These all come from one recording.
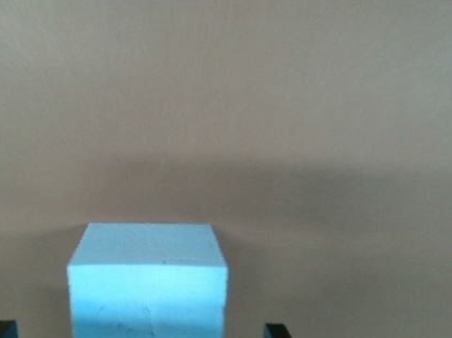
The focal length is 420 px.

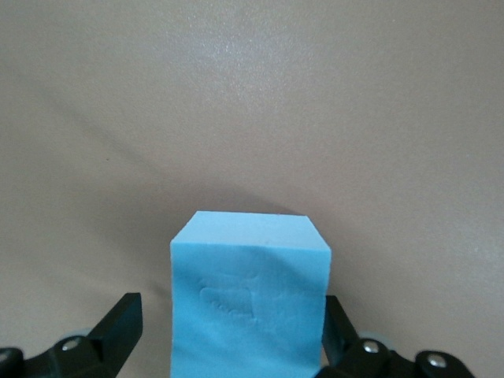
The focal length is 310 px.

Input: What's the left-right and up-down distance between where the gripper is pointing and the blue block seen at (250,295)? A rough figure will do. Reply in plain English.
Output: 0.01m right and 0.03m up, then it's aligned.
